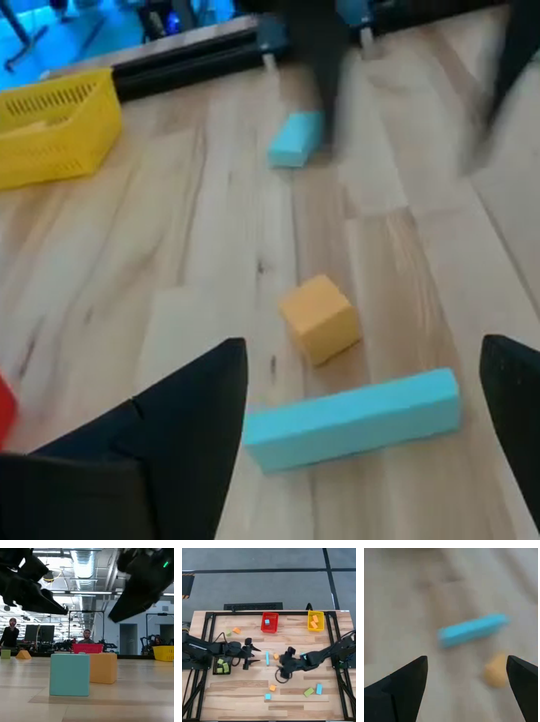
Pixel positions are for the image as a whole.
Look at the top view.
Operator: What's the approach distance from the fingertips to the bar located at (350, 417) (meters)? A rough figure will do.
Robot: Roughly 0.07 m.
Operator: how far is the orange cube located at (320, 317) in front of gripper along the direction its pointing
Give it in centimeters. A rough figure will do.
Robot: 12 cm along the approach axis.
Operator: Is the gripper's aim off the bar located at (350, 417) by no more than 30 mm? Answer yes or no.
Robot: No.
